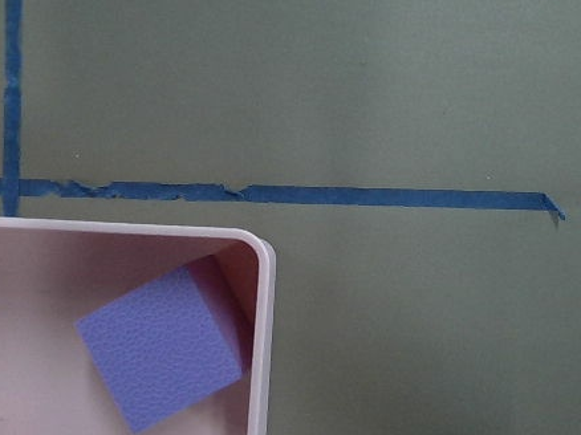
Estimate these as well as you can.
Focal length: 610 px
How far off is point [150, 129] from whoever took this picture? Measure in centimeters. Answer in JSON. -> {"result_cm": 36.0}
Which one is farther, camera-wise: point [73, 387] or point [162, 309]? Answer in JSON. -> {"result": "point [73, 387]"}
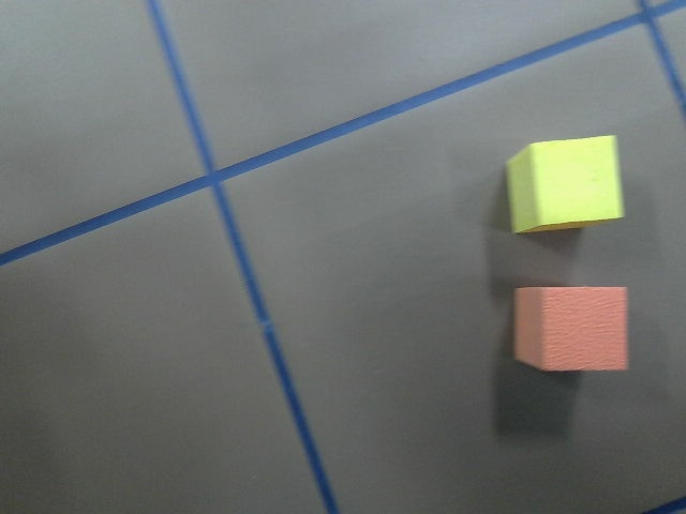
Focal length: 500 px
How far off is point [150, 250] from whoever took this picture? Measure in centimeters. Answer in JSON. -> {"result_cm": 43.0}
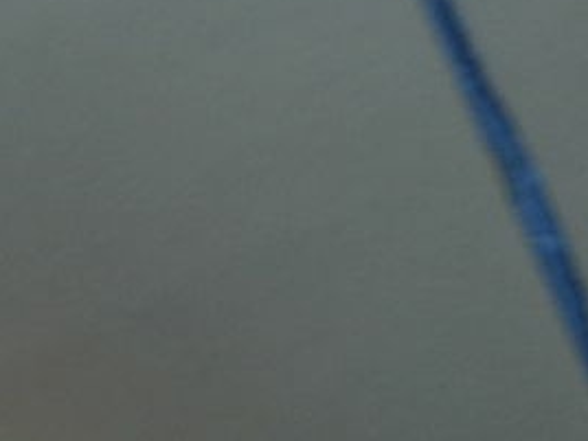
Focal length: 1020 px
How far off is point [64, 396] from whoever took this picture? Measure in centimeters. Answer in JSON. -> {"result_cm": 24.4}
